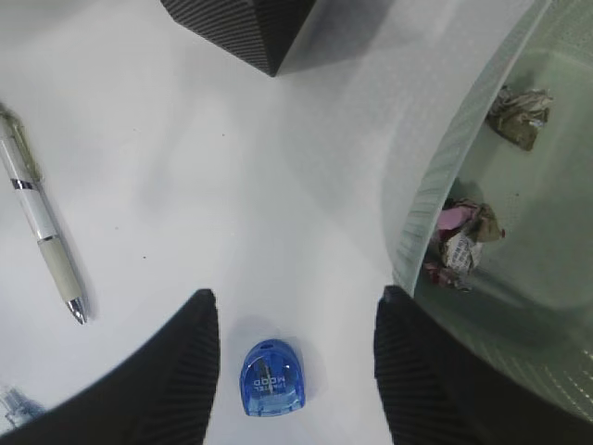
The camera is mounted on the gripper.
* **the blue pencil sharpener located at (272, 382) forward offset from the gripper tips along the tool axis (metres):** 0.097
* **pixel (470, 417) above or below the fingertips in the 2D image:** below
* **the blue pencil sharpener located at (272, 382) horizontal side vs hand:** left
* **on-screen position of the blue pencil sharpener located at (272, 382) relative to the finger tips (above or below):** below
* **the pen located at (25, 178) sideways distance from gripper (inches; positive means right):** -6.2
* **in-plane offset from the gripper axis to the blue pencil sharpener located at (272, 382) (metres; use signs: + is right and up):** [-0.011, -0.128]
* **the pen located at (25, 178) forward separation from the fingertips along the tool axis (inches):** 6.3
